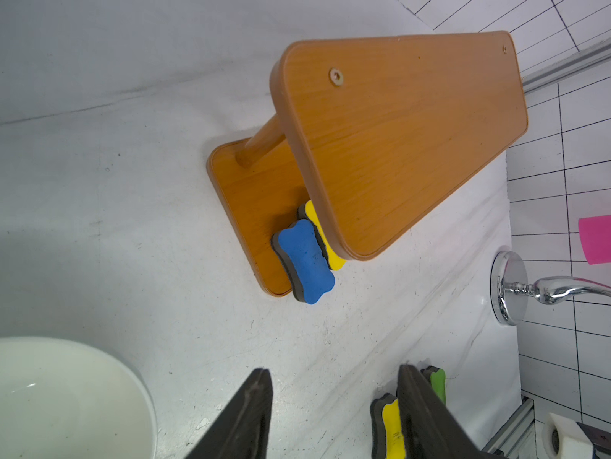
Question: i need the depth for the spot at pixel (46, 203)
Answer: Depth: 0.175m.

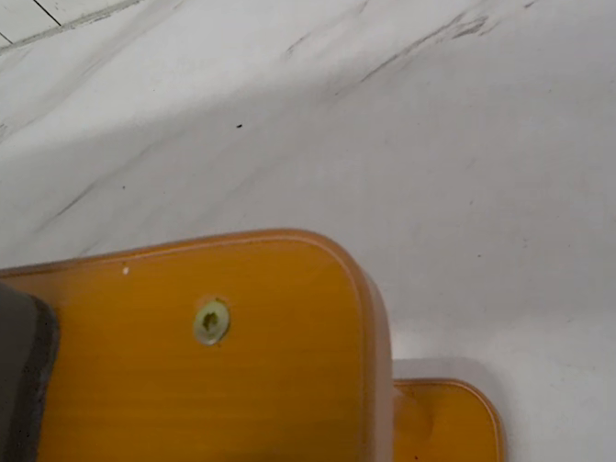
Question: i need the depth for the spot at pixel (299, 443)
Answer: Depth: 0.096m.

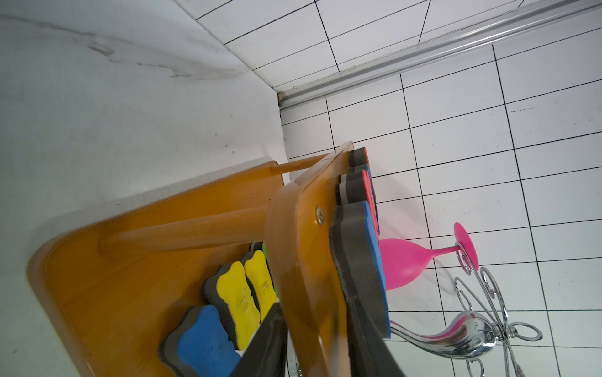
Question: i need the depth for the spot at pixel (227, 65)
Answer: Depth: 0.300m.

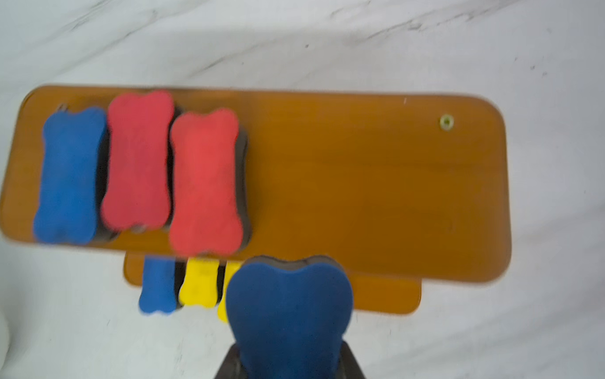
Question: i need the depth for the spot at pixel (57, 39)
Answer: Depth: 0.367m.

